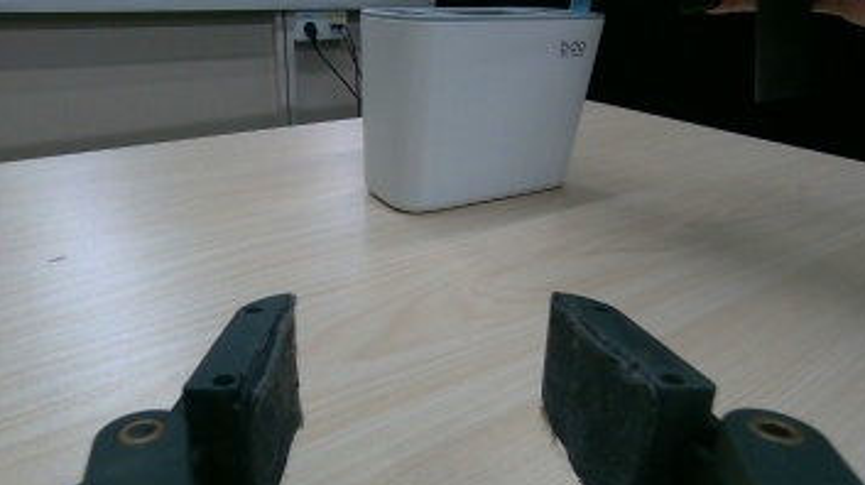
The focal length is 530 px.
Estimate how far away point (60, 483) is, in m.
0.16
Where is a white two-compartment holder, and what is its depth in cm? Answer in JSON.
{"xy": [476, 72], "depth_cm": 29.7}
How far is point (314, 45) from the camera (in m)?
1.64
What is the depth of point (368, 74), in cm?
32.4
